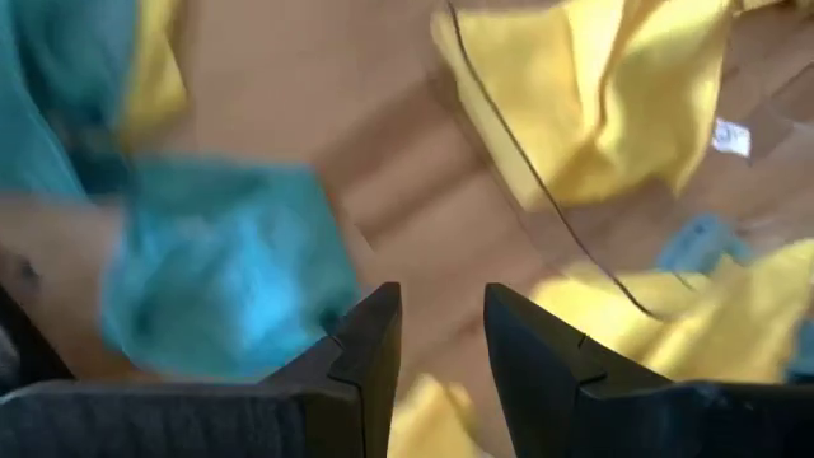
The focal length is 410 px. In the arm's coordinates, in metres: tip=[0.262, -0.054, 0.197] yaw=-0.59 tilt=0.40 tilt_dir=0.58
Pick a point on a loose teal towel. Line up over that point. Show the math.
Loose teal towel: pixel (218, 266)
Going straight down, the gripper lands at: (379, 263)
Gap right in the picture: about -0.112 m
Gap up in the picture: about 0.000 m
Picture right, in the arm's axes = (cos(yaw), sin(yaw)) = (cos(-0.59), sin(-0.59)) = (0.831, -0.556)
Picture up, in the arm's axes = (-sin(yaw), cos(yaw)) = (0.556, 0.831)
Move = gap right * picture right + gap up * picture up = -0.112 * (0.831, -0.556) + 0.000 * (0.556, 0.831) = (-0.093, 0.062) m
New position = tip + move = (0.262, -0.054) + (-0.093, 0.062) = (0.169, 0.008) m
Distance to move = sqrt((-0.093)^2 + 0.062^2) = 0.112 m
Already lined up (within 0.02 m)? 0.112 >= 0.02, so no
